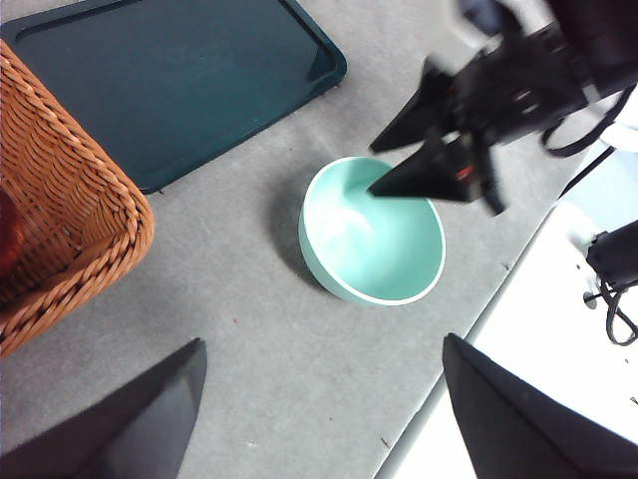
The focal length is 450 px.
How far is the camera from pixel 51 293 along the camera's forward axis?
0.226 m

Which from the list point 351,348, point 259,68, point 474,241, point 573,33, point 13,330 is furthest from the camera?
point 474,241

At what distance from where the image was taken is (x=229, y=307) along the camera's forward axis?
32.3 centimetres

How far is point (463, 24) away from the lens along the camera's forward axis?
27.1cm

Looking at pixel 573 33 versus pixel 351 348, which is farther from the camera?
pixel 351 348

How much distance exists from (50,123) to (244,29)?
0.226m

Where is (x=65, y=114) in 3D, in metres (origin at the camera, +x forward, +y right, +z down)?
(0.264, -0.152, -0.073)

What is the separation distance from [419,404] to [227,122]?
0.906ft

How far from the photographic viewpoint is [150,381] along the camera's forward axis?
0.315 ft

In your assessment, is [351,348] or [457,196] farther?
[351,348]

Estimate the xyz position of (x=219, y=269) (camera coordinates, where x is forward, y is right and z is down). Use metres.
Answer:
(0.331, -0.078, 0.022)

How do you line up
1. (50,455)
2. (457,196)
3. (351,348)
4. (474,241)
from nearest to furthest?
(50,455), (457,196), (351,348), (474,241)

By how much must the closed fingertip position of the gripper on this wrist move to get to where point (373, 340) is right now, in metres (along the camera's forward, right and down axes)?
(0.239, 0.036, 0.051)

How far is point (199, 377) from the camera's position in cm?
11.7

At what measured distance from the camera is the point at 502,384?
9.2cm

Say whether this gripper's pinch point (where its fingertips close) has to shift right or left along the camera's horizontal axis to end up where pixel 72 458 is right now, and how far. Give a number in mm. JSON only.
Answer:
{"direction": "left", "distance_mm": 41}

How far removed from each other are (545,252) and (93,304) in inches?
16.85

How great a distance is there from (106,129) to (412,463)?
0.332 meters

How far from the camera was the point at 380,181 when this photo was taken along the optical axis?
35.1cm

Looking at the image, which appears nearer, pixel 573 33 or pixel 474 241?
pixel 573 33

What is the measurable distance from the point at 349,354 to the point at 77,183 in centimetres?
22.0

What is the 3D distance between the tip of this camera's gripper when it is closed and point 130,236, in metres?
0.170

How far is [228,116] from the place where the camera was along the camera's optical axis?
38.1cm

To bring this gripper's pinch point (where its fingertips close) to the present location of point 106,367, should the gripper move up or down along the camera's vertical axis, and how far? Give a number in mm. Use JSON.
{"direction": "down", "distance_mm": 48}

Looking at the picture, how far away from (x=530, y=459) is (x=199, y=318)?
264 millimetres

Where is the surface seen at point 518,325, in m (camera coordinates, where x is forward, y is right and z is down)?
(0.429, 0.181, 0.081)

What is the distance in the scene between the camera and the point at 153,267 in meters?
0.312
